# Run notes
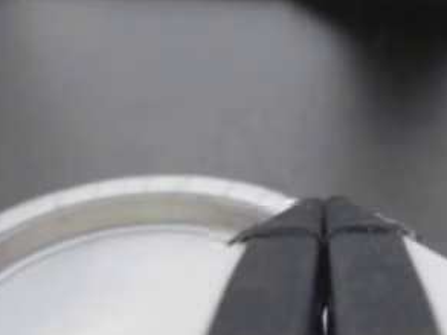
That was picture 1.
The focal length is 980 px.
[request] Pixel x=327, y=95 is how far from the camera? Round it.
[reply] 0.63 m.
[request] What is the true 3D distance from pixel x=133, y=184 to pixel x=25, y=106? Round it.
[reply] 0.13 m.
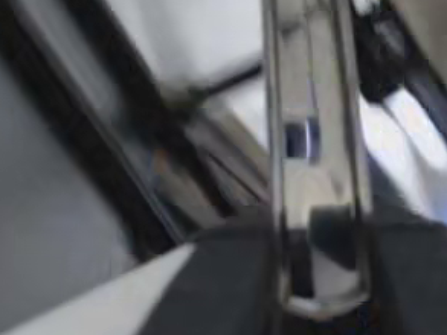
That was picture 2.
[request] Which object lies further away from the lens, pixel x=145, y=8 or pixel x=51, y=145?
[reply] Pixel x=145, y=8.
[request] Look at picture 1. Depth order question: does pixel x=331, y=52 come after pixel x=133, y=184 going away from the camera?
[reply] Yes.
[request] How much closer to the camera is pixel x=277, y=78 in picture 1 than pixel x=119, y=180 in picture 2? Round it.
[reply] 0.17 m.
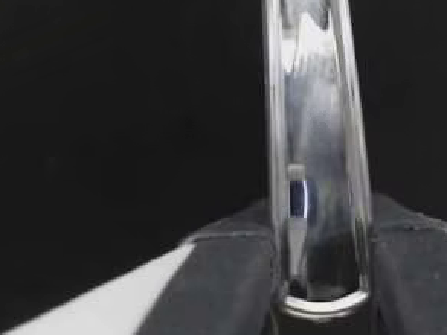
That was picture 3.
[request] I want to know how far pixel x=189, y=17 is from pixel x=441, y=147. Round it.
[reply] 0.07 m.
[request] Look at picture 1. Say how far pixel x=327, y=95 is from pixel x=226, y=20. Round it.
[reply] 0.12 m.
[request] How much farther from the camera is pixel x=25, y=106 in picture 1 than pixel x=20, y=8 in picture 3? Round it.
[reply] 0.44 m.
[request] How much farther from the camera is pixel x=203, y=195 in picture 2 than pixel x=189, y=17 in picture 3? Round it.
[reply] 0.79 m.
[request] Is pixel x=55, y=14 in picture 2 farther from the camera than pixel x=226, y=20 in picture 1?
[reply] Yes.
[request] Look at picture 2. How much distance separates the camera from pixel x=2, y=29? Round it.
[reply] 0.75 m.
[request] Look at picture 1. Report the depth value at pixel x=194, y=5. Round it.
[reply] 0.74 m.
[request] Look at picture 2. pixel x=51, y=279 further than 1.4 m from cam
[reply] No.
